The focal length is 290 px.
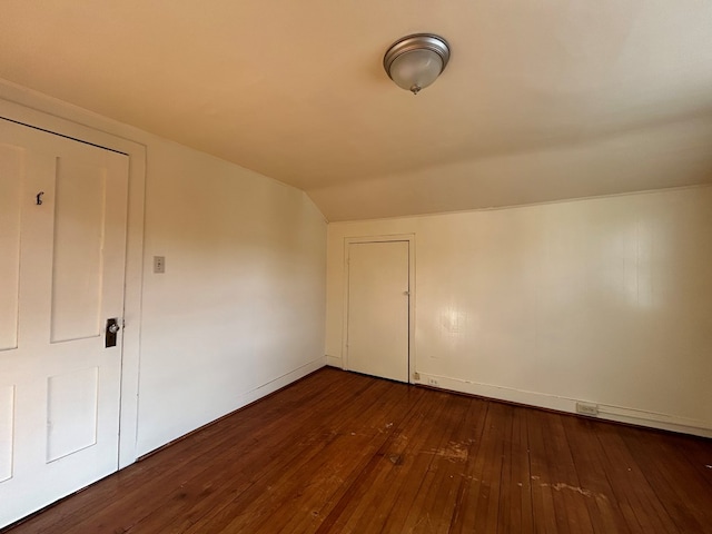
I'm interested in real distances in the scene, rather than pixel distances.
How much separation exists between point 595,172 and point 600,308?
4.11 feet

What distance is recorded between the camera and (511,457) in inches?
84.4

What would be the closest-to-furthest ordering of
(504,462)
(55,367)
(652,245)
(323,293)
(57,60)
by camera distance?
(57,60) → (55,367) → (504,462) → (652,245) → (323,293)

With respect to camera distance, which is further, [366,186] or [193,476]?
[366,186]

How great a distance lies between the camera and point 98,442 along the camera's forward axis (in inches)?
73.1

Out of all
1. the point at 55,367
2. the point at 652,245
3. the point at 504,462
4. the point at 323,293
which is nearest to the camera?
the point at 55,367

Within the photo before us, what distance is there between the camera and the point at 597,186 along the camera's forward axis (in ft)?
8.63

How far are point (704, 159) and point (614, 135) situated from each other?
0.81 meters

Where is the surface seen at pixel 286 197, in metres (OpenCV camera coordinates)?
(-0.82, -0.82, 3.38)

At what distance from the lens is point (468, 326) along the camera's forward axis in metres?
3.27

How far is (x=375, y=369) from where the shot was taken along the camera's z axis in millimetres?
3775

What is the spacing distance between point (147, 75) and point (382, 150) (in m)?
1.57

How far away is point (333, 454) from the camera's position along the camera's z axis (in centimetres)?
216

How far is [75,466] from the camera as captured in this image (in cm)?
175

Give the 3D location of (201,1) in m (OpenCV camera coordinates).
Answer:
(-0.56, -0.97, 1.05)

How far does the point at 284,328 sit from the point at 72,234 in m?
2.08

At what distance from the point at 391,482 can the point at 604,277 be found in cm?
262

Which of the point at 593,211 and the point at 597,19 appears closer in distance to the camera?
the point at 597,19

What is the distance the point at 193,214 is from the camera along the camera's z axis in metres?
2.41

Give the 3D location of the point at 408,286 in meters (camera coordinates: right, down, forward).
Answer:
(0.66, 0.24, 3.61)

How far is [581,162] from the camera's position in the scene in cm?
242

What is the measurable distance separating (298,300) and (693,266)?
381 centimetres

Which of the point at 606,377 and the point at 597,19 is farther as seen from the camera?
the point at 606,377
